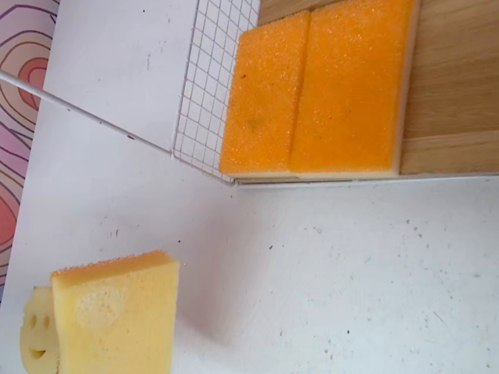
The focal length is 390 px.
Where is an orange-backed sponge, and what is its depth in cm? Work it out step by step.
Location: (271, 47)
Edges: (253, 178), (274, 21)
Size in the image = √((274 − 253)² + (178 − 21)²) = 158 px
True size ≈ 11.8 cm
Distance = focal length × true size / size in the image = 390 × 11.8 / 158 = 29.1 cm
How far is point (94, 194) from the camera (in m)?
0.516
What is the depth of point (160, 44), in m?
0.474
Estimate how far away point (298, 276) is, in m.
0.299
